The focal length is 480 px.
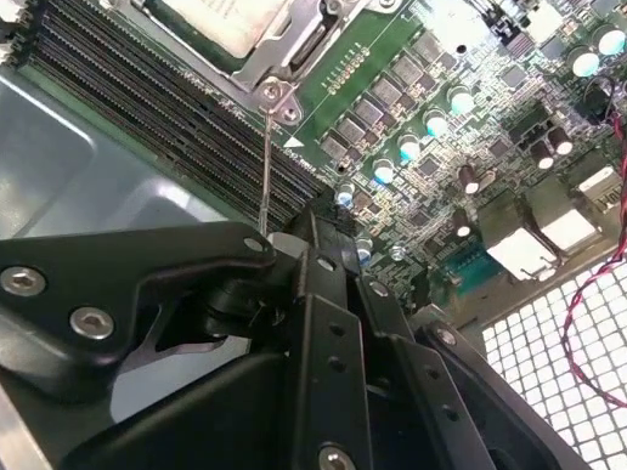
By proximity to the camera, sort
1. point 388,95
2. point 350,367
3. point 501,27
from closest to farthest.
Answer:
point 350,367
point 501,27
point 388,95

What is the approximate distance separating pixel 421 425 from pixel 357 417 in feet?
0.045

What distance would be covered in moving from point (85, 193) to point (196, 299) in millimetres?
112

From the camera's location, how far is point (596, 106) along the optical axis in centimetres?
17.2

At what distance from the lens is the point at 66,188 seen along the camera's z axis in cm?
18.5

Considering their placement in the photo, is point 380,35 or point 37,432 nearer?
point 37,432

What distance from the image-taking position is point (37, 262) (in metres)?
0.072

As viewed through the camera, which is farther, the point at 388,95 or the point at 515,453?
the point at 388,95

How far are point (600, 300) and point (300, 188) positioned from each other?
124 millimetres

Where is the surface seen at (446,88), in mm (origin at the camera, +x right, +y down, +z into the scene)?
(50, -56, 187)

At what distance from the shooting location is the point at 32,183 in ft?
0.578

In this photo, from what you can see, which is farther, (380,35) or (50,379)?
(380,35)

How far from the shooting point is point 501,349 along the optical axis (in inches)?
7.69

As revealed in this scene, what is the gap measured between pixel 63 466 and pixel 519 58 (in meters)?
0.185

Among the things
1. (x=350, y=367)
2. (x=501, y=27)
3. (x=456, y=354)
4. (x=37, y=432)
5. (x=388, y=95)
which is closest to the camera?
(x=37, y=432)

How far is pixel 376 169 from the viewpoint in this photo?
7.97 inches

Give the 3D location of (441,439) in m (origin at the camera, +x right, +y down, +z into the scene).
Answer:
(0.020, 0.032, 0.075)

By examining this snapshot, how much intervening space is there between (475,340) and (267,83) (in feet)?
0.451

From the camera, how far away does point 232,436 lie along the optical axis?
0.066 meters

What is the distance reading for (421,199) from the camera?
8.56 inches

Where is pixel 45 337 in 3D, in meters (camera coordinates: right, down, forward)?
(-0.036, 0.014, 0.062)

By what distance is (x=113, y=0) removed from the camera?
17.8 cm
